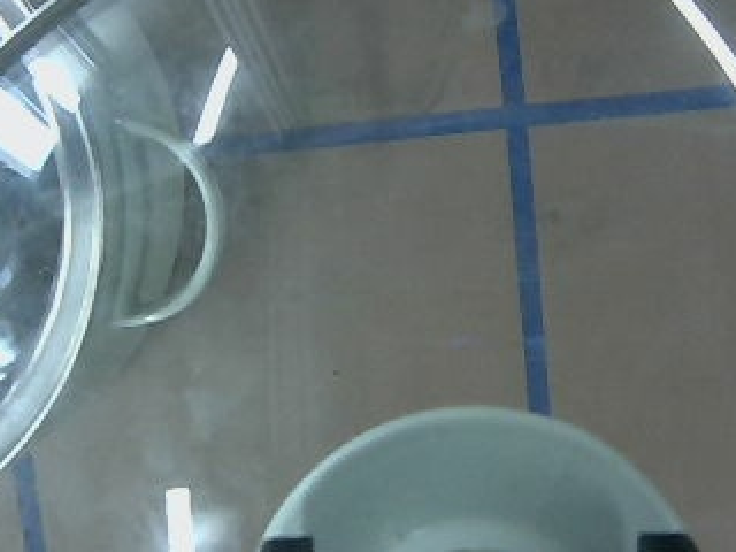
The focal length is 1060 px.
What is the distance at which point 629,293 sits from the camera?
18.81 inches

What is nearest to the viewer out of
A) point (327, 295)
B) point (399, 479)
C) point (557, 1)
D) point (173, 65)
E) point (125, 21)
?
point (399, 479)

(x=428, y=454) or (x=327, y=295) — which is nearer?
(x=428, y=454)

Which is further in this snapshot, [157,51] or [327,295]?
[327,295]

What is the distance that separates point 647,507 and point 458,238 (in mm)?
327

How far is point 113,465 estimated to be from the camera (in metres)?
0.447

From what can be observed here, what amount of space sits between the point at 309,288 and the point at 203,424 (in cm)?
7.5

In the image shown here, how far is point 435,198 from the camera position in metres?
0.472

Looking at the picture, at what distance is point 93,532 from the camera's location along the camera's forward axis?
0.453 metres

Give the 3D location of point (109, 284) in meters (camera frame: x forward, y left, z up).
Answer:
(0.311, 0.075, -0.002)

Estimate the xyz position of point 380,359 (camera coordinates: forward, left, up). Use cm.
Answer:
(48.6, -0.6, -3.8)

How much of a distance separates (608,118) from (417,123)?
8.4cm

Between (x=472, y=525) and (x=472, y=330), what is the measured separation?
33.5cm

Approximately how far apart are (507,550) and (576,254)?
0.343 m

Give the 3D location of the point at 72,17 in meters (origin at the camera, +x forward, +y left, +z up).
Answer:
(0.201, 0.056, 0.049)

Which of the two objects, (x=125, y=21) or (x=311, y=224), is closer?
(x=125, y=21)

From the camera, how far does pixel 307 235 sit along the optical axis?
0.473m

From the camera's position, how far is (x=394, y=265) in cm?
47.8

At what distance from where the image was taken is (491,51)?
45.7 centimetres

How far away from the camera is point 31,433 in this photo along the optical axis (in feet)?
0.997

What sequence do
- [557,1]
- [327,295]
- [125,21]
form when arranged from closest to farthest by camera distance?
[125,21]
[557,1]
[327,295]

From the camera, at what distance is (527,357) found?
48.6cm

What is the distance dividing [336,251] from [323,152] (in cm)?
4.5
